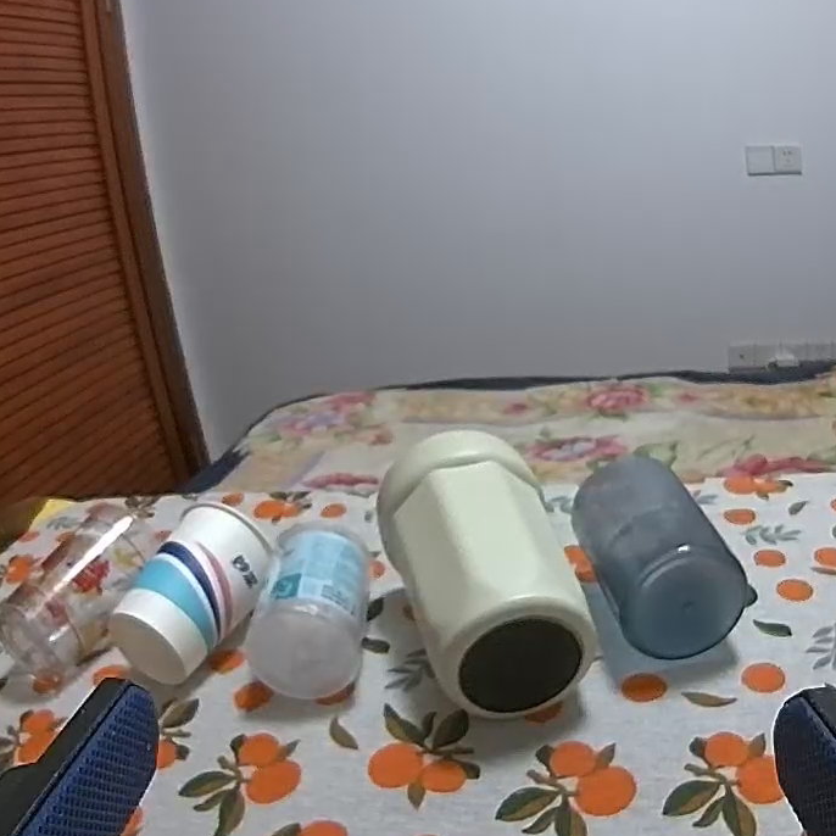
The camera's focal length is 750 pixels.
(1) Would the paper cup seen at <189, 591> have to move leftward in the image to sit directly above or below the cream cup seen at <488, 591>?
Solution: no
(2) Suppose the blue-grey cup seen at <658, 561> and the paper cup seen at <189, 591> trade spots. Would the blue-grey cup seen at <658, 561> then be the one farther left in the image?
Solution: yes
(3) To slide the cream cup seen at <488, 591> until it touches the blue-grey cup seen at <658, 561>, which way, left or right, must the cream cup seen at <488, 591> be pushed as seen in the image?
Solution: right
